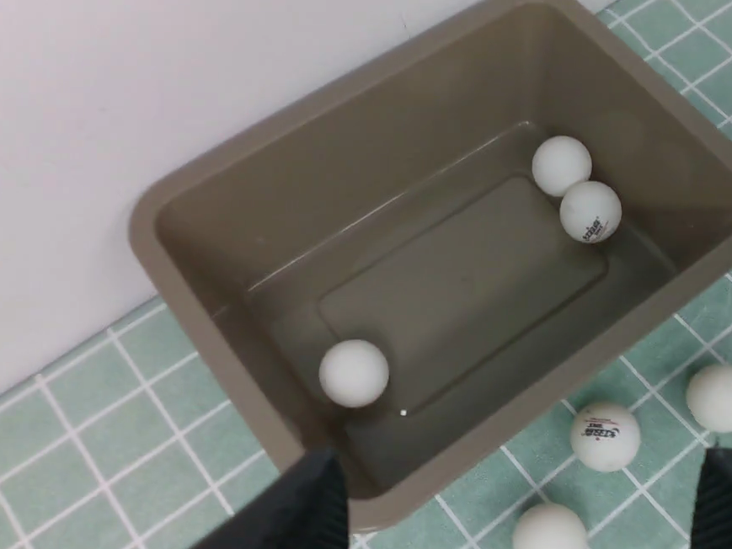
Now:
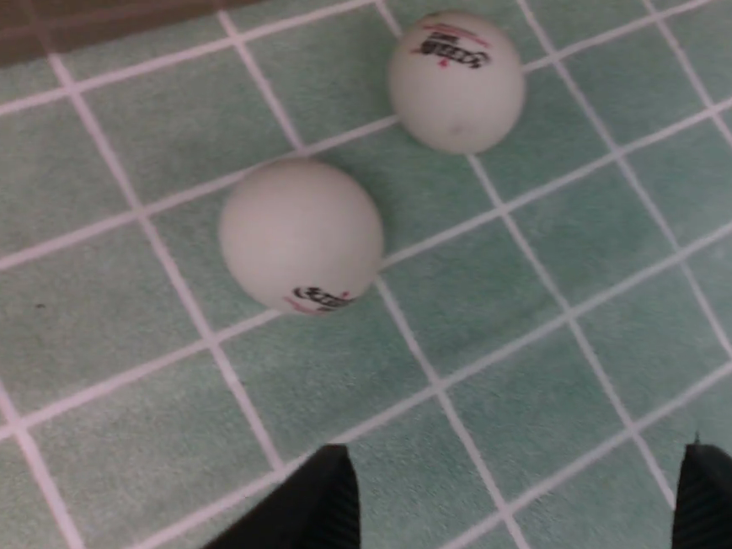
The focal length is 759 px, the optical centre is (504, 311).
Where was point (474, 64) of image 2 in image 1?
[612, 435]
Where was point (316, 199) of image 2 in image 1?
[554, 529]
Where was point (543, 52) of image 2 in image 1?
[647, 390]
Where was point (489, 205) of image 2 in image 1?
[635, 489]
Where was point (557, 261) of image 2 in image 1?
[680, 513]
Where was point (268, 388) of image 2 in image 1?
out of view
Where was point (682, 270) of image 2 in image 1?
out of view
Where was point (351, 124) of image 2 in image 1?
[555, 464]
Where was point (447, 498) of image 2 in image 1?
out of view
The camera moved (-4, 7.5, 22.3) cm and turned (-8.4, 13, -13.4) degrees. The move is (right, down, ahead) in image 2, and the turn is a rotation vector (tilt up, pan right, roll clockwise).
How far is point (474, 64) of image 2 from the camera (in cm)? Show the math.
In image 1: (612, 435)
Lens distortion: small
Corrected for the turn = (612, 435) rotated by (8.4, -13, 13.4) degrees = (422, 324)
Shift in y = 324 - 64 = 260 px
Pixels from centre = 324 - 311 = 13 px
Depth = (focal length * move down - pixels from centre * move ahead) / shift = (759 * 7.5 - 13 * 22.3) / 260 = (5692.5 - 289.9) / 260 = 5402.6 / 260 = 20.8 cm
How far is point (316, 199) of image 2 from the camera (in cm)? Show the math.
In image 1: (554, 529)
Lens distortion: small
Corrected for the turn = (554, 529) rotated by (8.4, -13, 13.4) degrees = (344, 401)
Shift in y = 401 - 199 = 202 px
Pixels from centre = 401 - 311 = 90 px
Depth = (focal length * move down - pixels from centre * move ahead) / shift = (759 * 7.5 - 90 * 22.3) / 202 = (5692.5 - 2007) / 202 = 3685.5 / 202 = 18.2 cm
